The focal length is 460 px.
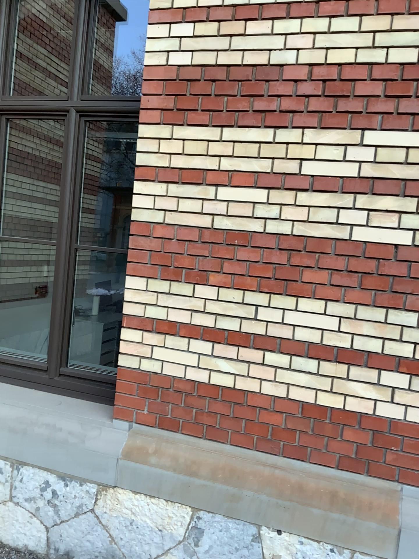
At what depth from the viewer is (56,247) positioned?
9.23ft

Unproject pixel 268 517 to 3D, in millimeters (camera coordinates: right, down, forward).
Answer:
(277, 1132, 2152)

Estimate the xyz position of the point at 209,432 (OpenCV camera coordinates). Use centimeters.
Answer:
(0, 80, 232)

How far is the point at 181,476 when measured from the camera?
7.48 feet

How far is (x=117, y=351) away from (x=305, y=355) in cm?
98

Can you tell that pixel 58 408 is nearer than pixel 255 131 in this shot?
No

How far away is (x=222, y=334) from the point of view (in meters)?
2.28

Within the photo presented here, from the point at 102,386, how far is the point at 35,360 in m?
0.51

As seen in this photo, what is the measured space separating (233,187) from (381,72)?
2.69ft

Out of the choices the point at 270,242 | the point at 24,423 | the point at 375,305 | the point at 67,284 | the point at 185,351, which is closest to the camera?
the point at 375,305

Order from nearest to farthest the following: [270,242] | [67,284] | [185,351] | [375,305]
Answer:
[375,305] < [270,242] < [185,351] < [67,284]

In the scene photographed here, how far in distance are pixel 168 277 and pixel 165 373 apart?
1.62 feet

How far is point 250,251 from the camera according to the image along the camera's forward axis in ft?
7.32

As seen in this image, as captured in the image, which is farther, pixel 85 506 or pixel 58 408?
pixel 58 408

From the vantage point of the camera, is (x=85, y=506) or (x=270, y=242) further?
(x=85, y=506)

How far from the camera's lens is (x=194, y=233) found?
2312 mm

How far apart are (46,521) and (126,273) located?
56.2 inches

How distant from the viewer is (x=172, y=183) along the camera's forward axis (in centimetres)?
234

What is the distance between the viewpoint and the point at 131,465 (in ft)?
7.73

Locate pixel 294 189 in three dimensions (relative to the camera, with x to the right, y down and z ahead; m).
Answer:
(0.40, -0.39, 2.16)

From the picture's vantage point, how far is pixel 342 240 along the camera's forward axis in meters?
2.11

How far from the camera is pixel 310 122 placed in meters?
2.13

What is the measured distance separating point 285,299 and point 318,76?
3.38 ft
